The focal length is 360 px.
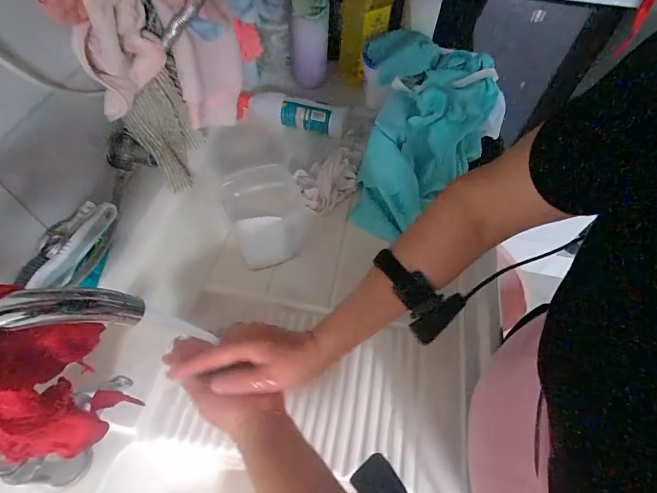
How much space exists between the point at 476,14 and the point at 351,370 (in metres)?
0.95

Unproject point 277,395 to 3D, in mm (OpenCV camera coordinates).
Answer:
(-54, 159, 380)

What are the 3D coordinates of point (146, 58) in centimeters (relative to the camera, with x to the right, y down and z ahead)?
(-23.5, -24.3, 46.3)

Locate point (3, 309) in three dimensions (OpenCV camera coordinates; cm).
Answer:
(-18.0, 3.5, 19.8)

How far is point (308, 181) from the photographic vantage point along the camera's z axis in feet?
2.08

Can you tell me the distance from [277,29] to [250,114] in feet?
0.61

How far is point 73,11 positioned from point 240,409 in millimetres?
473

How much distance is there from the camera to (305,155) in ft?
2.45

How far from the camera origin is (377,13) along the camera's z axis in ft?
2.22

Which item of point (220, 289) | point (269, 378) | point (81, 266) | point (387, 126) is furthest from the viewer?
point (387, 126)

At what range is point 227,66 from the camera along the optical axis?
524 mm

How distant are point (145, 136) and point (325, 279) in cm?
34.2

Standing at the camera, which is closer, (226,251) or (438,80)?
(226,251)

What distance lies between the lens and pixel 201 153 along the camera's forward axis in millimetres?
637

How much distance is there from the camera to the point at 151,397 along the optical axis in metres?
0.46

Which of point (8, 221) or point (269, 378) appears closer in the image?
point (269, 378)

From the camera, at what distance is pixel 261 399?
1.230ft

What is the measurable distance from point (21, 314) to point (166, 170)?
403 millimetres

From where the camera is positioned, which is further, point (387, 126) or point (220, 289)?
point (387, 126)

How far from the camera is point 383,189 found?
60.6cm

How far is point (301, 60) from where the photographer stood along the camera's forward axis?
815mm

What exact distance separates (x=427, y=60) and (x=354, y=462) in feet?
2.26

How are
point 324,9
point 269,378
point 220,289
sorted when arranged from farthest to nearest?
point 324,9
point 220,289
point 269,378
